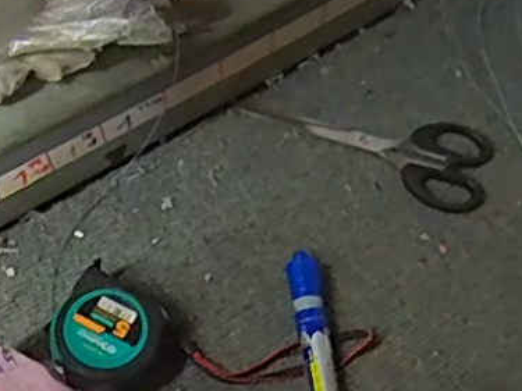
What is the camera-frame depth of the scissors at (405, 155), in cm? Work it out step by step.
Opposite edges: (240, 109), (490, 160)
Physical size parallel to the image plane ≈ 17.9 cm
Apparent size = √((490 − 240)² + (160 − 109)²) = 255 px
Focal length ≈ 780 px
Distance = focal length × physical size ÷ apparent size = 780 × 17.9 ÷ 255 = 54.8 cm
